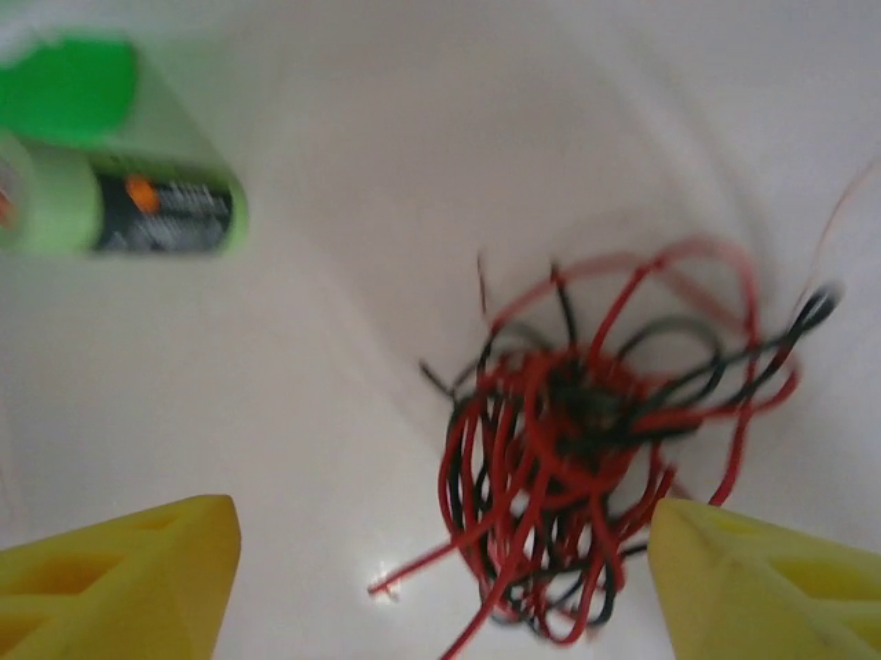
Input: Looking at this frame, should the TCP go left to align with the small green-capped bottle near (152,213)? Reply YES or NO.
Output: YES
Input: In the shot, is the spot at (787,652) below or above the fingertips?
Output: below
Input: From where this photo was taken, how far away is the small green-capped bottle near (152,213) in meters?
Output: 0.252
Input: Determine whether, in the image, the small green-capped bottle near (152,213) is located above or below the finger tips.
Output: above
